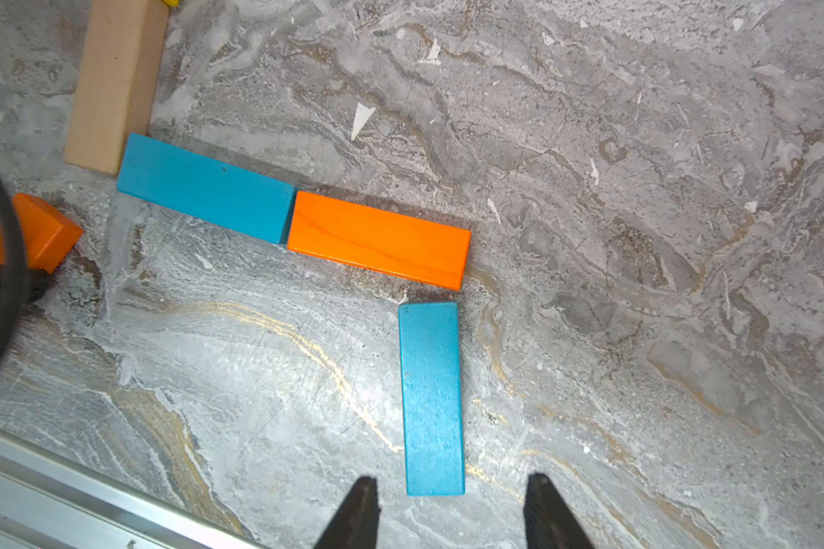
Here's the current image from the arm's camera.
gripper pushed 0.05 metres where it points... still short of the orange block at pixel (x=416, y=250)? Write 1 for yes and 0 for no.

1

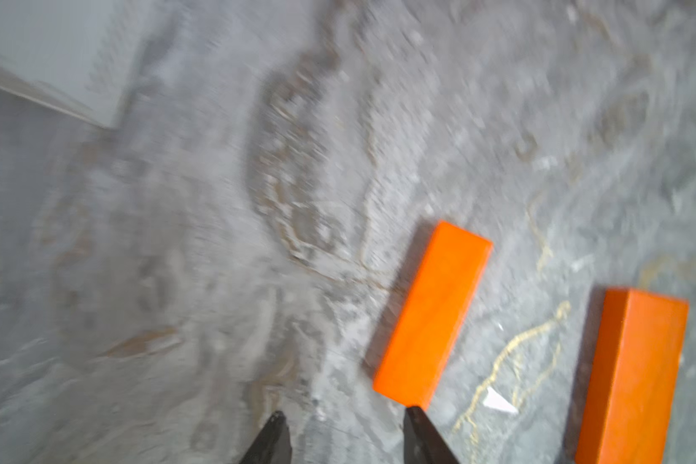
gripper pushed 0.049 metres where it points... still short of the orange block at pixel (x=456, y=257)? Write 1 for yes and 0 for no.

1

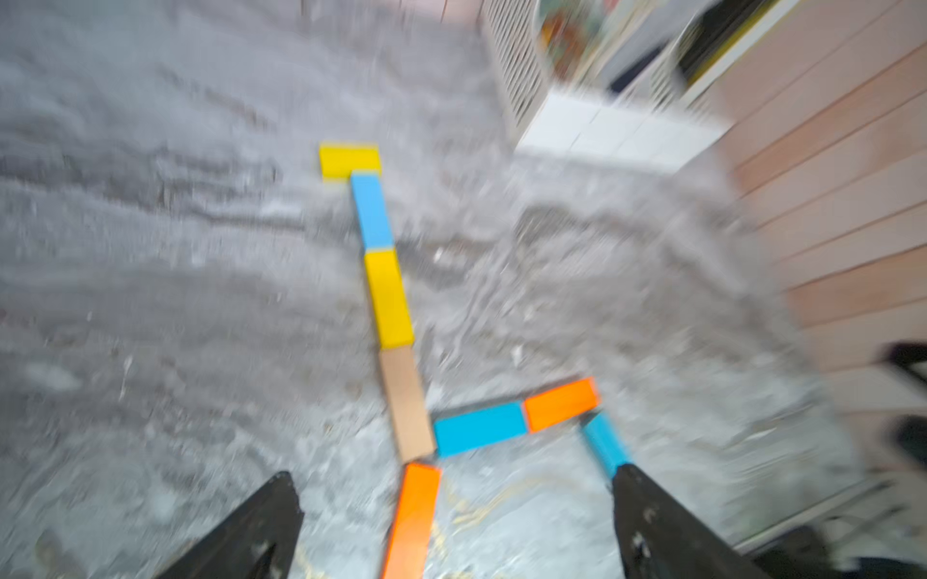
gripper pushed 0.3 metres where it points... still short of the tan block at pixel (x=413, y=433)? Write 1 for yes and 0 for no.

0

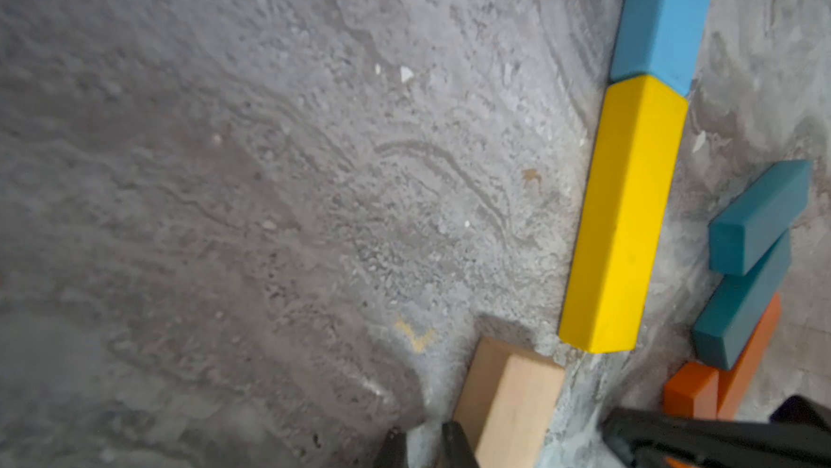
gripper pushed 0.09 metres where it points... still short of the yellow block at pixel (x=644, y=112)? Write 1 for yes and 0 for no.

0

